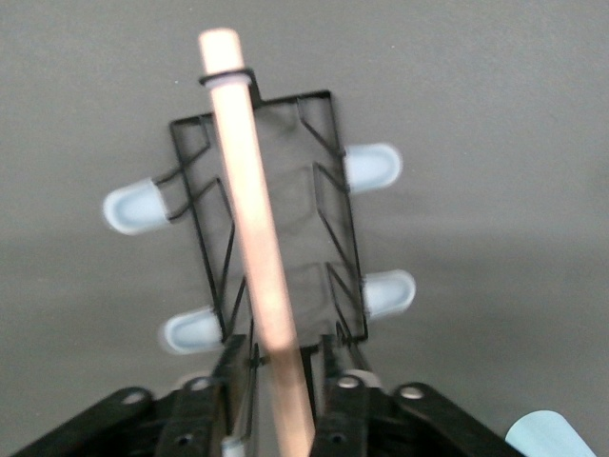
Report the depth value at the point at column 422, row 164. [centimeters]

I'd estimate 32.9 centimeters.

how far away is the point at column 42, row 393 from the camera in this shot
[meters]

Its depth is about 0.344 meters.

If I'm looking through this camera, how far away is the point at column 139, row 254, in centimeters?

32.3 centimeters, roughly.

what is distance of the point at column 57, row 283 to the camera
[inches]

I'd say 12.6 inches.

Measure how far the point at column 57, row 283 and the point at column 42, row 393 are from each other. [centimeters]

My estimate is 11.4 centimeters.

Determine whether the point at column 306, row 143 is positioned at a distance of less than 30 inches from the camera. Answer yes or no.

yes

